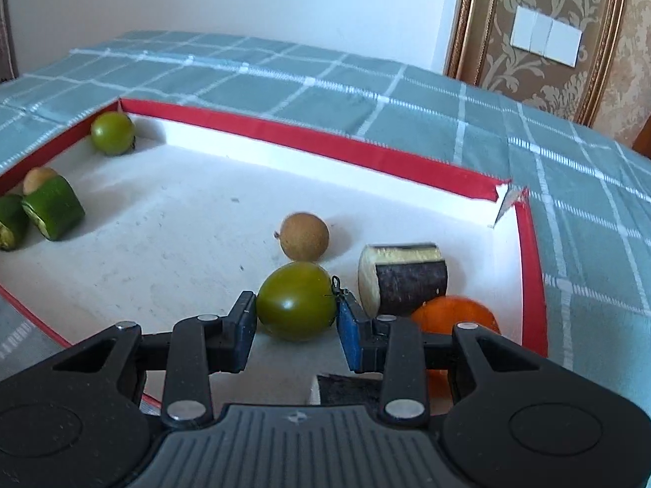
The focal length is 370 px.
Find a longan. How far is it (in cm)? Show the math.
Location: (304, 236)
Edge pixels: (276, 237), (329, 237)
Size in pixels = 329 - 276 = 53 px
Real size ~ 2.7 cm
Depth = focal length * real size / size in pixels = 370 * 2.7 / 53 = 18.8 cm
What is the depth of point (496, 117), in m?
0.394
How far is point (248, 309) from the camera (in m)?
0.118
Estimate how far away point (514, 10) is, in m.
0.565
